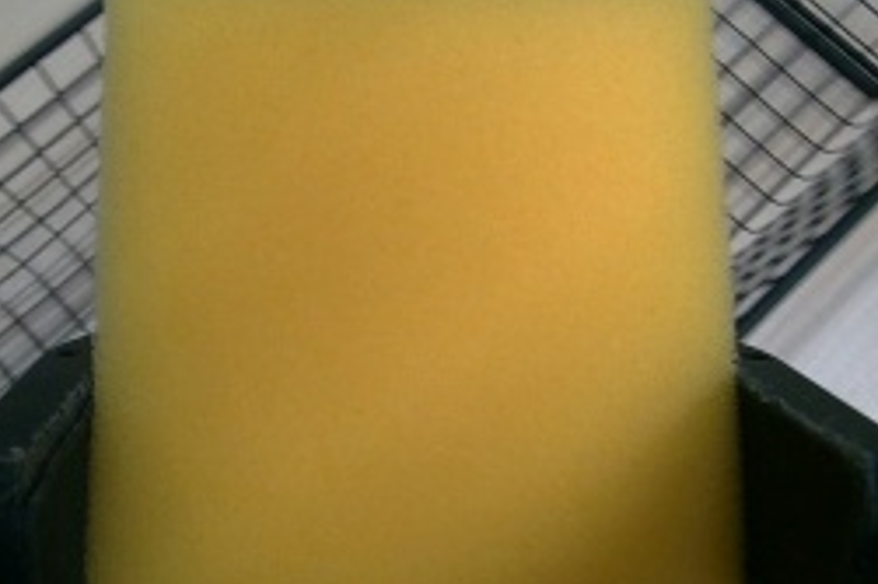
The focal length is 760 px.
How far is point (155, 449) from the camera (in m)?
0.076
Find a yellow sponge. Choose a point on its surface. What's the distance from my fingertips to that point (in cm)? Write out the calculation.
Where the fingertips would meet: pixel (397, 376), depth ≈ 11.4 cm
Yellow sponge: pixel (414, 361), depth ≈ 7.6 cm
Ahead = object depth - fingertip depth = 7.6 - 11.4 = -3.8 cm
Right of the fingertips ≈ -0.1 cm
Down from the fingertips ≈ -0.4 cm
Straight-line distance = √(ahead² + right² + down²) = √((-3.8)² + (-0.1)² + (-0.4)²) = 3.8 cm
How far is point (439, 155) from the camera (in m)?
0.078
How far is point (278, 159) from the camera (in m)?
0.077
